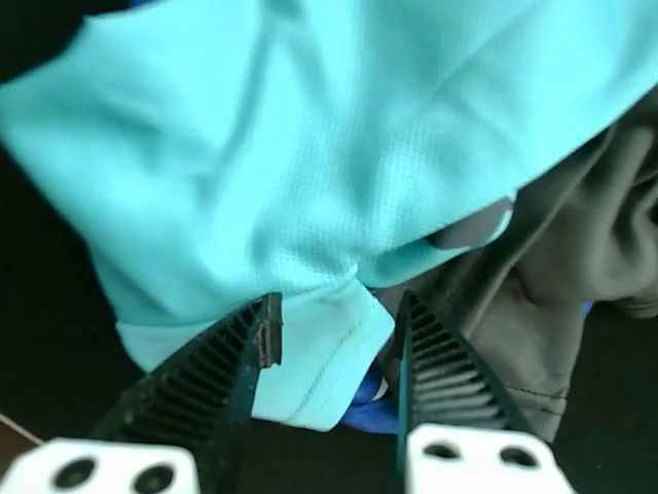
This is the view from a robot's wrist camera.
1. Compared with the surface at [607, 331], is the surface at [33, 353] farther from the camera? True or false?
true
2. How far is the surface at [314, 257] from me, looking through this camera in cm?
13.9 centimeters
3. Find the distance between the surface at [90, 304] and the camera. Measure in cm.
21.5 centimeters
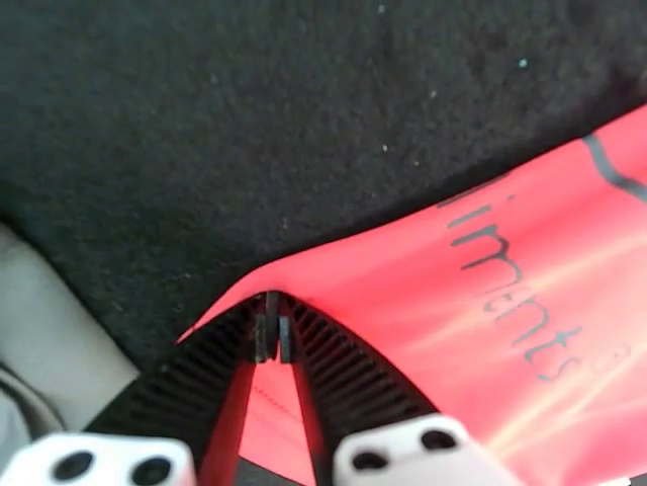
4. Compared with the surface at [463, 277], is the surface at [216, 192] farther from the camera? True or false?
false
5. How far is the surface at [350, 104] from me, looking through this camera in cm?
8.8 centimeters
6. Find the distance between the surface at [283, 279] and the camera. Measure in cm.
12.1 centimeters
